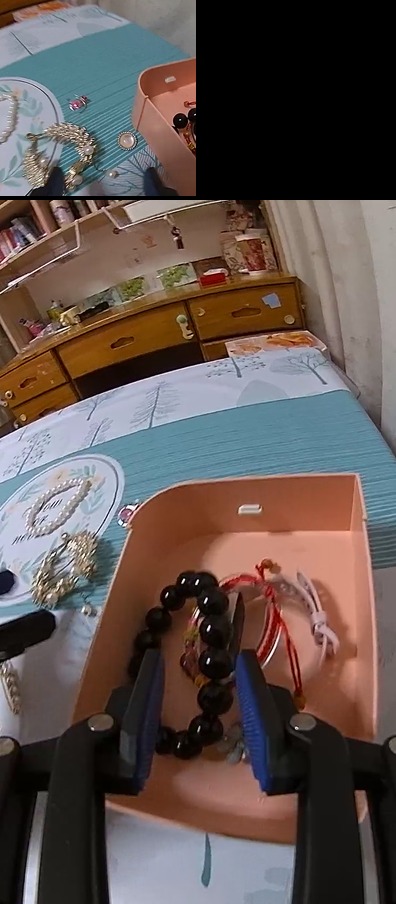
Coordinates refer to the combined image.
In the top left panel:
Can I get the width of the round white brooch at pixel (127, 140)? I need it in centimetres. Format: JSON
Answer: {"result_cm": 1.9}
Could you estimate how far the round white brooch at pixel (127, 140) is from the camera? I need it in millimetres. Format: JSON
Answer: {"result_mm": 185}
